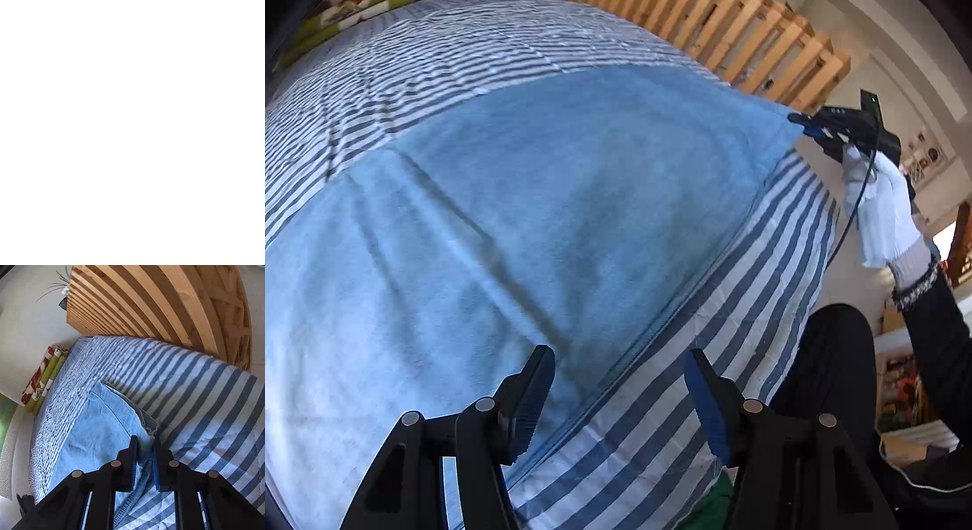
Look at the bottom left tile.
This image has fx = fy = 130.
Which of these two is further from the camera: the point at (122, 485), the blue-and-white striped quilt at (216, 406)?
blue-and-white striped quilt at (216, 406)
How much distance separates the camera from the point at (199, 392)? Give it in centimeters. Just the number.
15.0
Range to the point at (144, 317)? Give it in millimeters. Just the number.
244
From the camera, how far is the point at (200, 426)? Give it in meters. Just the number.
0.130
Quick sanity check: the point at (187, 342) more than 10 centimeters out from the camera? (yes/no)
Yes
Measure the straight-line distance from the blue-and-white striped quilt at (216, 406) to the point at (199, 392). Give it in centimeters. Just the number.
3.2
